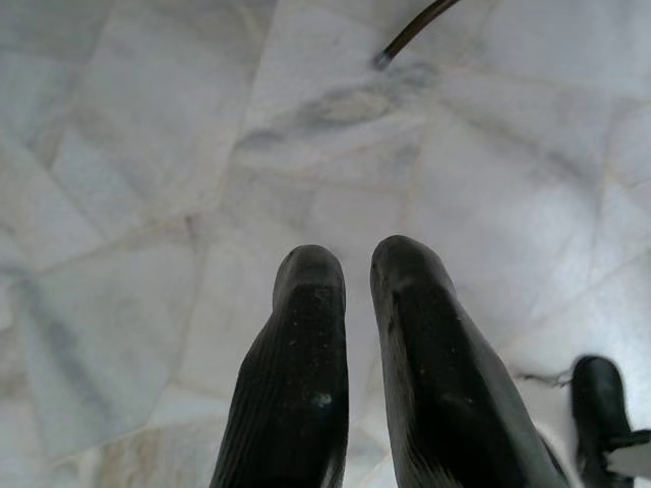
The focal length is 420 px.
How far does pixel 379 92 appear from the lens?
2.448 ft

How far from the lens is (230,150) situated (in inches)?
30.68

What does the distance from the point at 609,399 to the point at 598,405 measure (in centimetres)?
1.9

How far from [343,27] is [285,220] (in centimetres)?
39.7

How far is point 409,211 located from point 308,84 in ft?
1.02

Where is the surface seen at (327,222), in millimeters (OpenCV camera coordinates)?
(-2, -38, 712)

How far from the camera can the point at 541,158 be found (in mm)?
702

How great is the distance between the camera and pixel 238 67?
32.58 inches

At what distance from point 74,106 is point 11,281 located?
0.38 metres

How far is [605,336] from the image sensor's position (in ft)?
2.12

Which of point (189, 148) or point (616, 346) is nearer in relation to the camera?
point (616, 346)

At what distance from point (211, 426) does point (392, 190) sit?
0.50 meters

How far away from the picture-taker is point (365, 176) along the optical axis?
28.29 inches

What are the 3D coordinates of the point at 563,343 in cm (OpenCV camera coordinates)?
(37.2, 15.7, 64.8)

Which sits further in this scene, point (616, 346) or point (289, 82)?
point (289, 82)

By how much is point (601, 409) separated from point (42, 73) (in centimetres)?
120.3

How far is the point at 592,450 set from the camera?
587mm

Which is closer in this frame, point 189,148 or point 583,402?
point 583,402

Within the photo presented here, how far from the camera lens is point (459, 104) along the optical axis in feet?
2.40

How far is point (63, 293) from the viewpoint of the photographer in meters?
0.80

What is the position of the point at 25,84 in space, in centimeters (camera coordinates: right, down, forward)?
(-63.9, -33.7, 86.4)
